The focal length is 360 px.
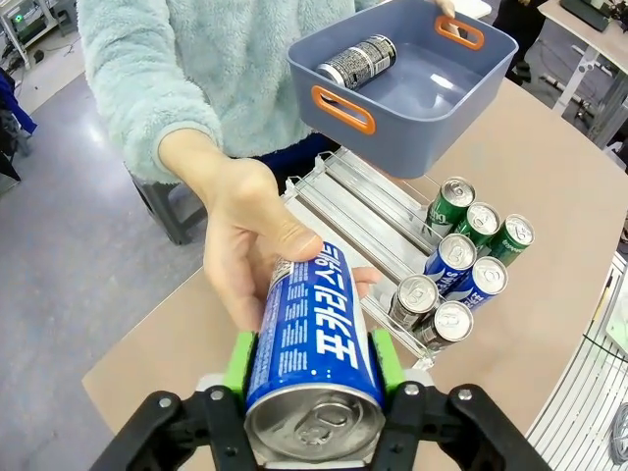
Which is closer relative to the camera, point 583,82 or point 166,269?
point 166,269

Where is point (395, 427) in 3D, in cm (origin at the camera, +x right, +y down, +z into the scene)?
(2.2, 5.2, 8.6)

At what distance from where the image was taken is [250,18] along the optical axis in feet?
1.41

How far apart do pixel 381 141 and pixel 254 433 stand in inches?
11.88

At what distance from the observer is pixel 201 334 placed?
1.748 feet

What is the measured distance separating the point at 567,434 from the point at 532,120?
739mm

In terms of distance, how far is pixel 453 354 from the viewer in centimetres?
50.8

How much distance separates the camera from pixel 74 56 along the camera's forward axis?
8.167 ft

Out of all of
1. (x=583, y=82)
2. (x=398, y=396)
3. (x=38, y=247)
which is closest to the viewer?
(x=398, y=396)

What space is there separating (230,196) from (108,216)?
182.0cm

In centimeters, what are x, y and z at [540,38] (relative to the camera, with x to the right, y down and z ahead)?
(212.5, -188.5, 245.9)

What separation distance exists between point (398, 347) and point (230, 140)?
1.416ft

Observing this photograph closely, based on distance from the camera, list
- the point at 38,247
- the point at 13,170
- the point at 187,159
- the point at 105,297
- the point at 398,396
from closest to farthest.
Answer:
the point at 398,396, the point at 187,159, the point at 105,297, the point at 38,247, the point at 13,170

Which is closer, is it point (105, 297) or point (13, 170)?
point (105, 297)

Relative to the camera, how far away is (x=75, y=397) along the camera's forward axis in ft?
4.11

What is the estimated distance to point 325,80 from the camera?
0.33m

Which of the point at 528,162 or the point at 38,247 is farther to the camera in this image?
the point at 38,247

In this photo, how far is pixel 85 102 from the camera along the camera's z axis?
2142 mm

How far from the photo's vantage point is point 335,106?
0.36m

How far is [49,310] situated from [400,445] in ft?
6.49

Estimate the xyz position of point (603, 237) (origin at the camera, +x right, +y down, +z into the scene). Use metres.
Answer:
(0.628, -0.002, 0.584)

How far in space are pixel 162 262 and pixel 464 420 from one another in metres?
1.66

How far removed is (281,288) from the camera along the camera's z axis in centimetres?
16.0
